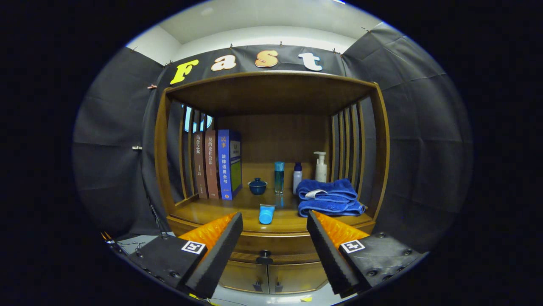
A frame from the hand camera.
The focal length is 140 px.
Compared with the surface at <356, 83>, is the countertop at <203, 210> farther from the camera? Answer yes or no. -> yes
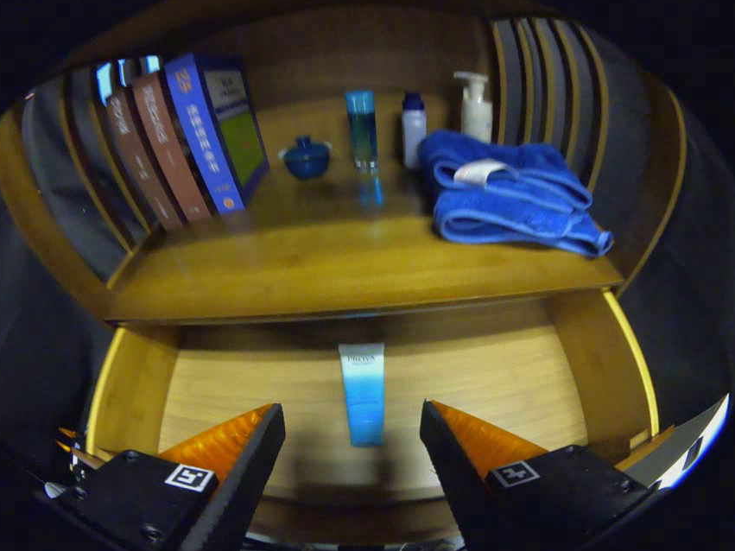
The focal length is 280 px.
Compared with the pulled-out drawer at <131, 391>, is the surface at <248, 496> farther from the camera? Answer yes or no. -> no
